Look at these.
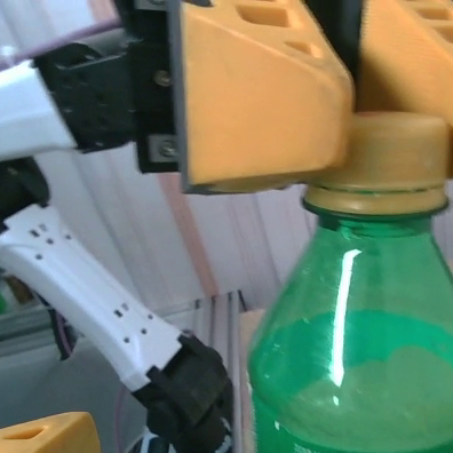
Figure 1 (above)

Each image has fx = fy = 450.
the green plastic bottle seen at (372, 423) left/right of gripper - Right.
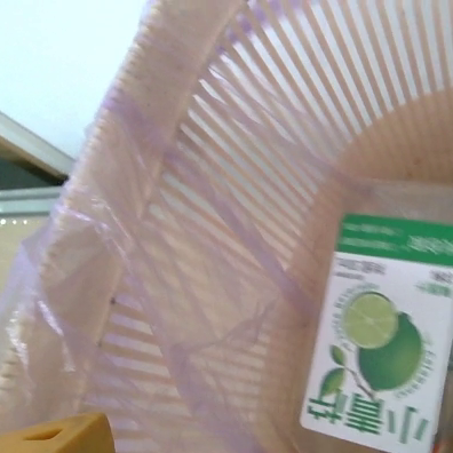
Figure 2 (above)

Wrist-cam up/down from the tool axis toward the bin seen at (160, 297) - Up.
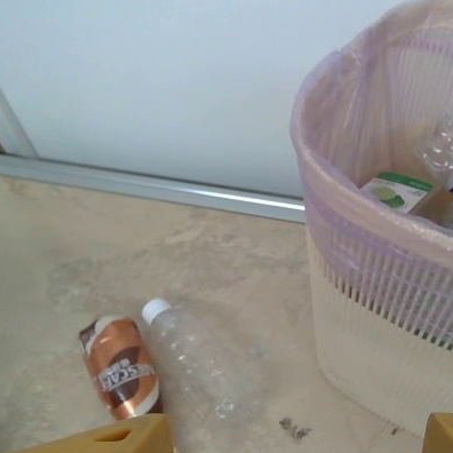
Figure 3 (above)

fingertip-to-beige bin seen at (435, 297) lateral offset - 0.071 meters to the right.
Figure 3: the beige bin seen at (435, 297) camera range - 0.234 meters.
